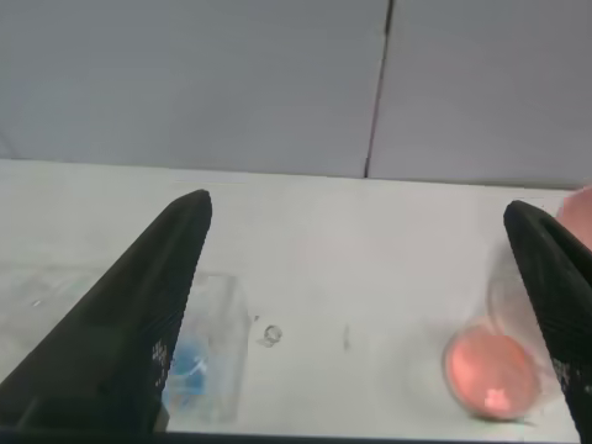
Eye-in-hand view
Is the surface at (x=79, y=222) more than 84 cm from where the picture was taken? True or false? false
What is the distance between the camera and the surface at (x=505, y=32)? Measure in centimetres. 31.0 cm
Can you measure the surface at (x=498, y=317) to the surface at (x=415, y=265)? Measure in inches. 3.3 in
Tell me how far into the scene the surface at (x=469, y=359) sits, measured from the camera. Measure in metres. 0.312 m
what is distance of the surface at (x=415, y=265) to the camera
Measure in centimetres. 37.3 cm
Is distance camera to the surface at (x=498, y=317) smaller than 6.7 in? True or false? false
